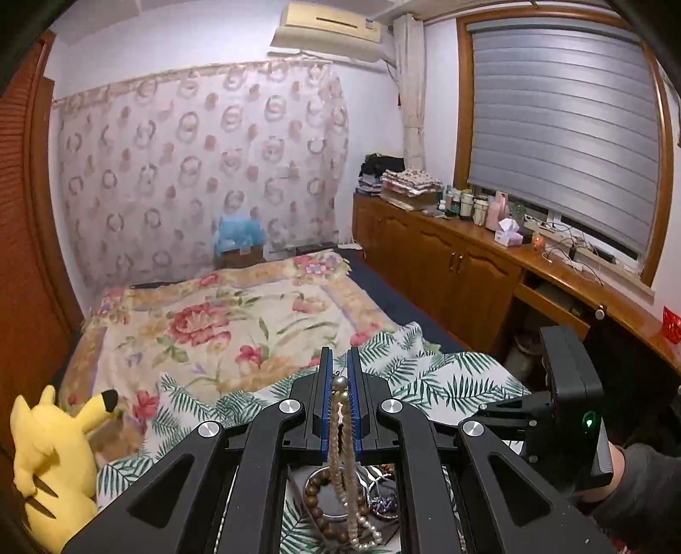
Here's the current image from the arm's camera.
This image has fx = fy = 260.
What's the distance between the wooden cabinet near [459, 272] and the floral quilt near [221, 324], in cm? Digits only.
122.9
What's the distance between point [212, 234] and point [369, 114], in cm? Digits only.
160.1
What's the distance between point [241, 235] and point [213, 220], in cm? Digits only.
25.5
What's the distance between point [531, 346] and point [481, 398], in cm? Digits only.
126.3
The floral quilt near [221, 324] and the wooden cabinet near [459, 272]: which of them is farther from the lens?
wooden cabinet
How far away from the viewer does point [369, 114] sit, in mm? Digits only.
1842
